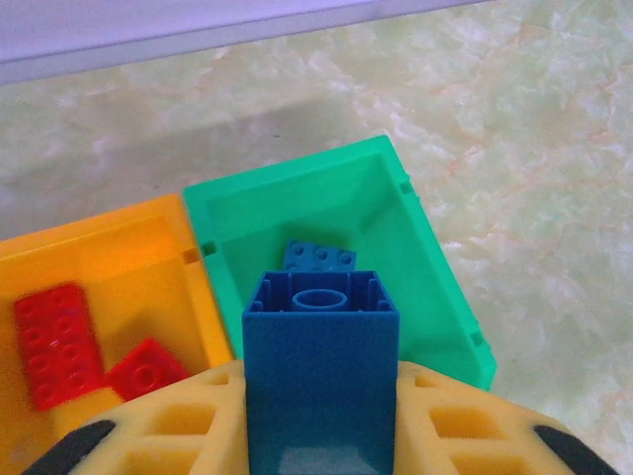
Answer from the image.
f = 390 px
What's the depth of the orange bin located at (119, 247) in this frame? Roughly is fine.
21 centimeters
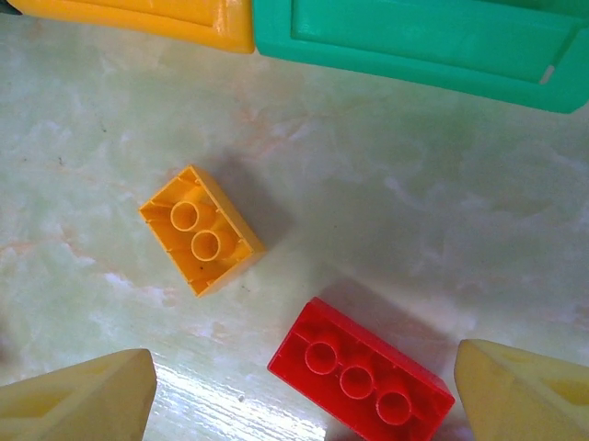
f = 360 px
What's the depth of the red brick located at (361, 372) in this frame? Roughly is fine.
14 centimeters
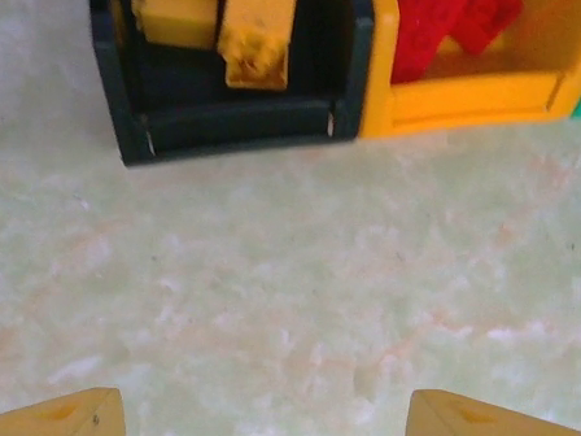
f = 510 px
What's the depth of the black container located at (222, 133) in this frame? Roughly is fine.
25 centimeters
